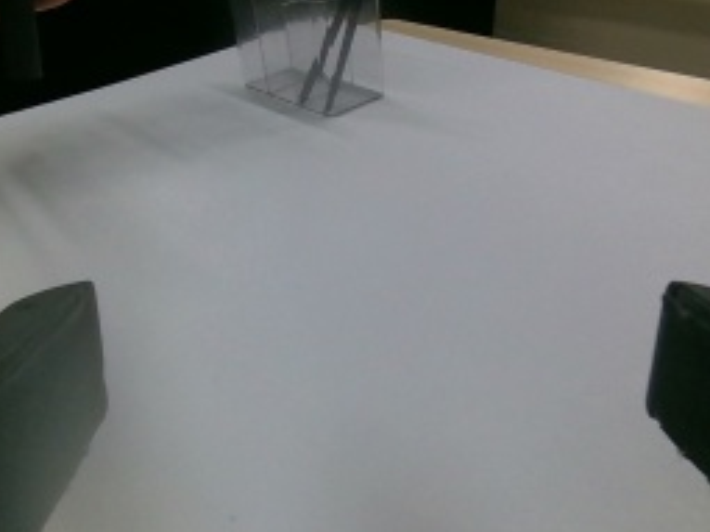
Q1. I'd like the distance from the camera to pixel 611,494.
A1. About 193 millimetres

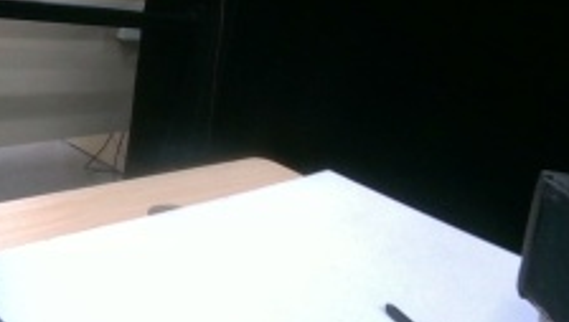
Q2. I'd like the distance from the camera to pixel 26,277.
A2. About 336 millimetres

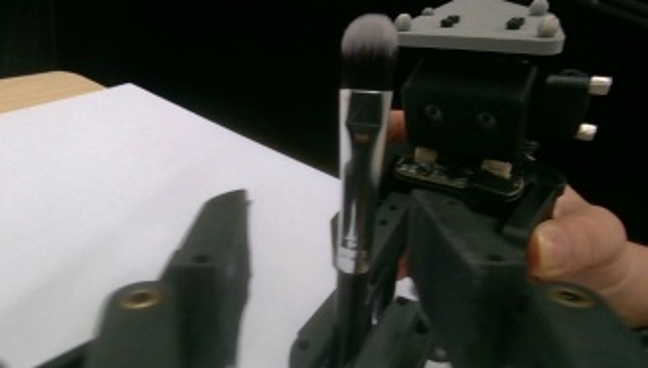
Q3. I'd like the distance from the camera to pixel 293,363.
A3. About 109 millimetres

